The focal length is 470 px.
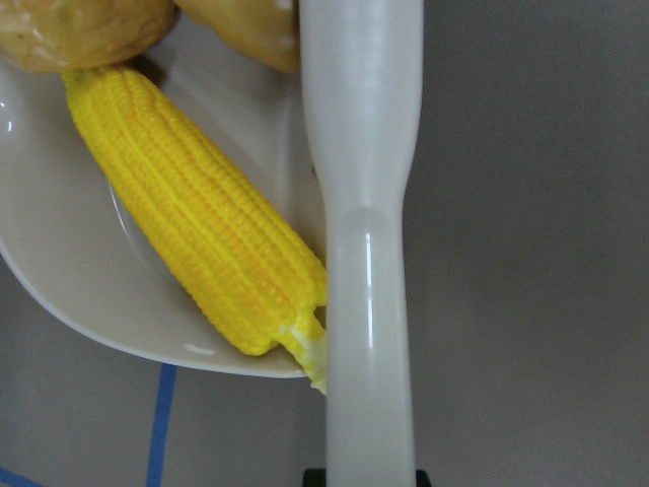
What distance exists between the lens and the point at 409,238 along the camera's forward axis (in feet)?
0.74

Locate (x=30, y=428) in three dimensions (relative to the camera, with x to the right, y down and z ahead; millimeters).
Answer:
(-194, 123, 307)

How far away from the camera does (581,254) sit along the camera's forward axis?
204mm

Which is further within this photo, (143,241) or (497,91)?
(143,241)

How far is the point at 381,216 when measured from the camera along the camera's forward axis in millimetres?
137

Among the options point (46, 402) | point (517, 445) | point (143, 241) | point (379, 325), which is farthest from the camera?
point (46, 402)

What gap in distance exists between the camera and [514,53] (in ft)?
0.67

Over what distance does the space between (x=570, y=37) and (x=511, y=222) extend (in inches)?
3.19

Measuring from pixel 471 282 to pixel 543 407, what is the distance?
6.6 centimetres

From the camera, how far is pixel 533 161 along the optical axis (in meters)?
0.20

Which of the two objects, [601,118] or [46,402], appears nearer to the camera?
[601,118]

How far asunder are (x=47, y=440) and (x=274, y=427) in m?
0.16

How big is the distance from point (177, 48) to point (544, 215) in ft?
0.64

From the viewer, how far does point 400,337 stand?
133 millimetres

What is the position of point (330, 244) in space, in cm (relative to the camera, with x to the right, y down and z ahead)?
(0.1, 0.1, 14.1)

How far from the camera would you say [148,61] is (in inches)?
9.43

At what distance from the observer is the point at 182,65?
0.792 ft

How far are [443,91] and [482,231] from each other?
6.6 centimetres

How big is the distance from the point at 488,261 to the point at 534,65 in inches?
3.43

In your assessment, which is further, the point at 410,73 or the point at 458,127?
the point at 458,127

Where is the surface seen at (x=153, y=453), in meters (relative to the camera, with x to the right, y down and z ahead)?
(-0.103, 0.126, 0.280)

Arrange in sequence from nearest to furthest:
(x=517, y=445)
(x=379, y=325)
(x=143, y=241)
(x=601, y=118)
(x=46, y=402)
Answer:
1. (x=379, y=325)
2. (x=601, y=118)
3. (x=517, y=445)
4. (x=143, y=241)
5. (x=46, y=402)

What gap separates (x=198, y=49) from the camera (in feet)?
0.78
